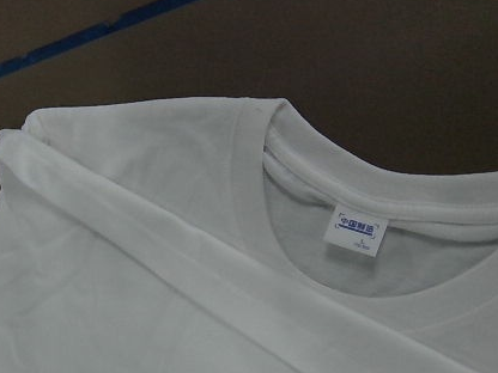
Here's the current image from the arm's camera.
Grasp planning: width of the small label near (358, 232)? ~2.2 centimetres
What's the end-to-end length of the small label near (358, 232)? ~3.0 centimetres
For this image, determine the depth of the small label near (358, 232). ~31.7 centimetres
